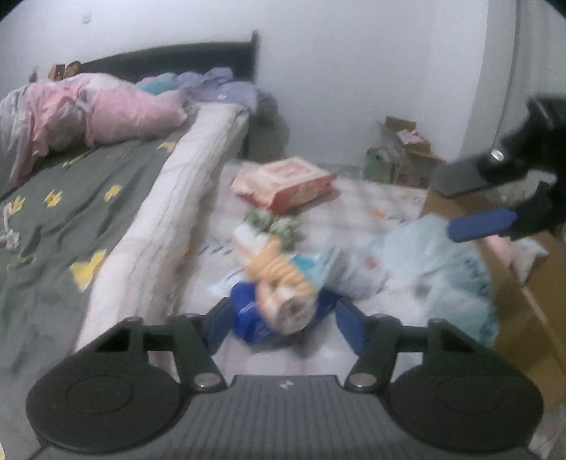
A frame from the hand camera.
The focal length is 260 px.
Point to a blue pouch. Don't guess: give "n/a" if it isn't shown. (251,318)
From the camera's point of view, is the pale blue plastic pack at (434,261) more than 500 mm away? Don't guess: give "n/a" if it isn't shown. No.
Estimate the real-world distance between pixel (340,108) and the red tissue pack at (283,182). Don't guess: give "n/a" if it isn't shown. 1564 mm.
